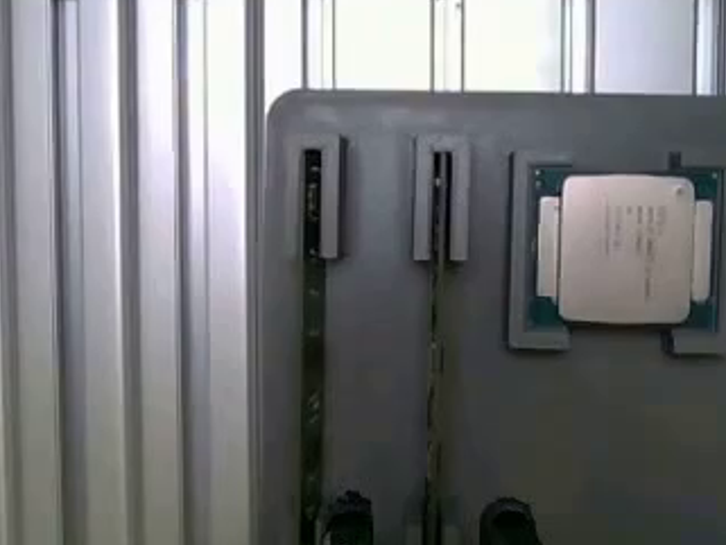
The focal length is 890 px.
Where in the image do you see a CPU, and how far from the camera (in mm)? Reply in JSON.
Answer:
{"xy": [623, 249], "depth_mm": 250}

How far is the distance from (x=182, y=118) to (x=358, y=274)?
7.5 cm

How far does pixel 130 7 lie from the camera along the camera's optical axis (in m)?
0.28

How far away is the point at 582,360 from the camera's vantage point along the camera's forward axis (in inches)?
10.40

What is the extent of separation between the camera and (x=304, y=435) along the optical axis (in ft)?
0.86

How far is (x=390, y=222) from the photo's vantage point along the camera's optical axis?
0.867 ft

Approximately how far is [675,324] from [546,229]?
0.151ft

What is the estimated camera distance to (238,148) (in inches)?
10.88

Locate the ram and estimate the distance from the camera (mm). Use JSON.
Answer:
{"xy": [435, 376], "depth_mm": 262}

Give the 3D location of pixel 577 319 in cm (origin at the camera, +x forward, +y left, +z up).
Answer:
(25.2, -6.0, -1.3)

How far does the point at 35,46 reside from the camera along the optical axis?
278 mm

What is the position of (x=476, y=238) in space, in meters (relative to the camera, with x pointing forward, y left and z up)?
(0.263, -0.033, 0.010)

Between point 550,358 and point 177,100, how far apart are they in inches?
5.46

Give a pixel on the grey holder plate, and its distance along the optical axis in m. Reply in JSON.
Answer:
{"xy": [627, 462], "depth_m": 0.266}

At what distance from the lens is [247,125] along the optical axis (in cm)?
27.6

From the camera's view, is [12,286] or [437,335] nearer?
[437,335]

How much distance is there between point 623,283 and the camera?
25.0cm

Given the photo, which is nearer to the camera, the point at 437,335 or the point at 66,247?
the point at 437,335
